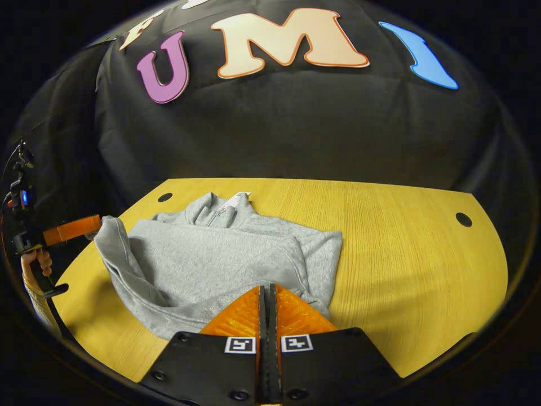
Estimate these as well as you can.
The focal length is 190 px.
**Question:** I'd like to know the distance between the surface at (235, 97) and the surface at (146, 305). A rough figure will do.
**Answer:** approximately 21 inches

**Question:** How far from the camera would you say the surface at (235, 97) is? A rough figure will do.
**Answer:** approximately 16 inches

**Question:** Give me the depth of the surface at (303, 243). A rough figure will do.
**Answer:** approximately 10 inches

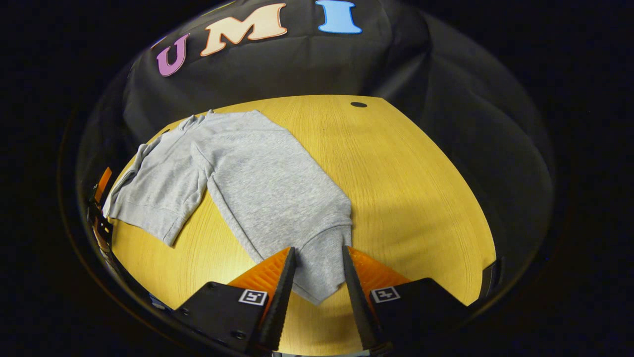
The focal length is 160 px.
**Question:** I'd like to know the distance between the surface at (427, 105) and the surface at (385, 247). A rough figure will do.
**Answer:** approximately 30 inches

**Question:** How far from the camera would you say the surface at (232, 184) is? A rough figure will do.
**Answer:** approximately 9 inches

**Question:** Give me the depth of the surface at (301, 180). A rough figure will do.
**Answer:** approximately 9 inches

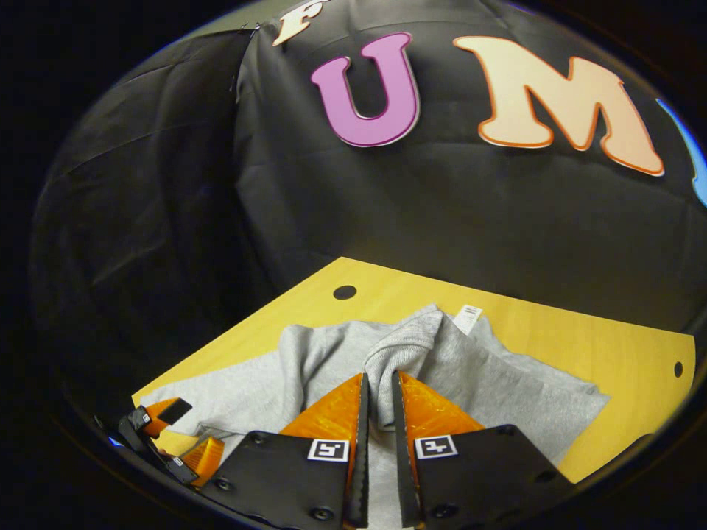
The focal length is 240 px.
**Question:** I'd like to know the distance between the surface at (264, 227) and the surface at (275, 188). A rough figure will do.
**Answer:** approximately 8 inches

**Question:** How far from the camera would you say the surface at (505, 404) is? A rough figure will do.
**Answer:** approximately 7 inches

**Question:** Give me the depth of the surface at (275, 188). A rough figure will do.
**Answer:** approximately 27 inches

